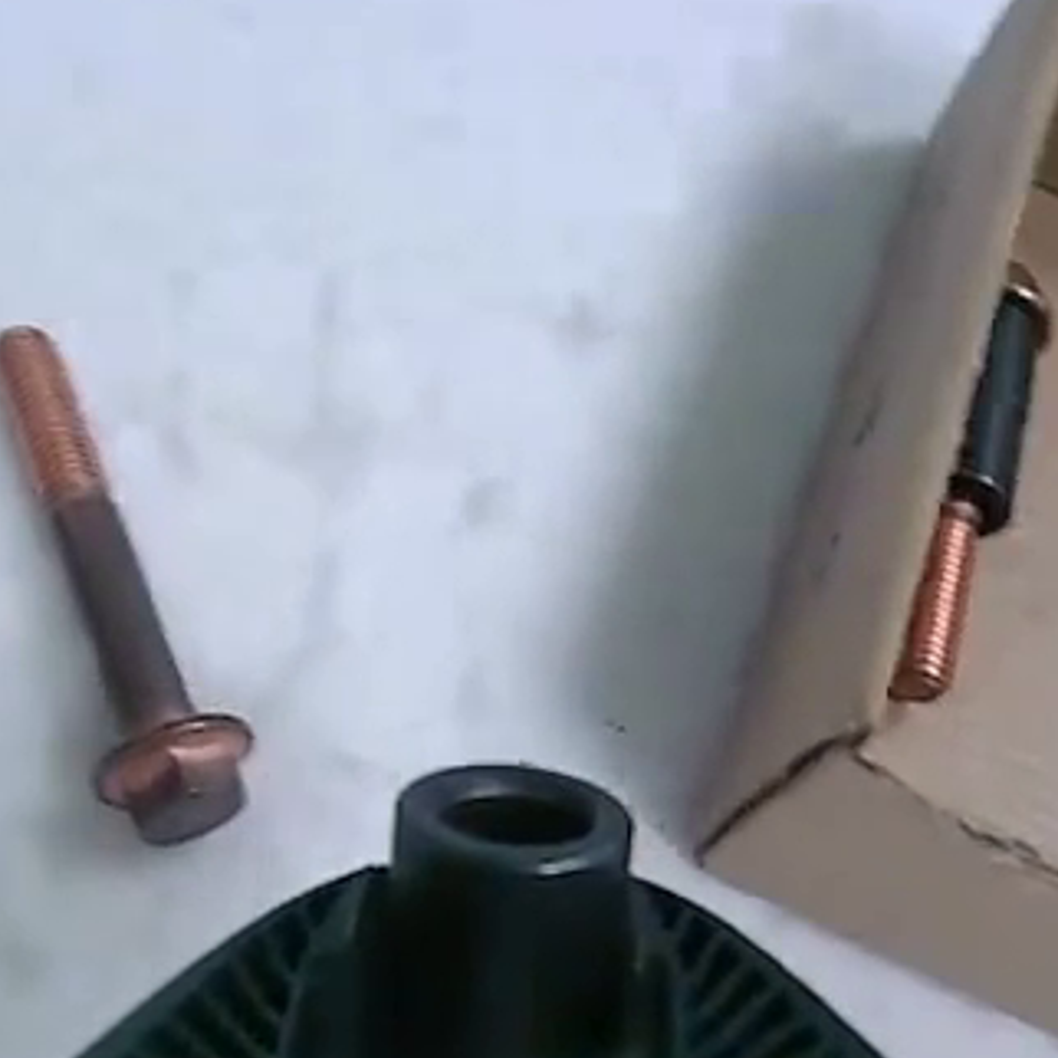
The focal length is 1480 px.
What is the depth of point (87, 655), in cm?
19.7
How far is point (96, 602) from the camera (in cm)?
19.0
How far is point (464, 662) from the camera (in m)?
0.210
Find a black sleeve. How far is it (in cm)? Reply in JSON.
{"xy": [494, 1033], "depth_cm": 11.7}
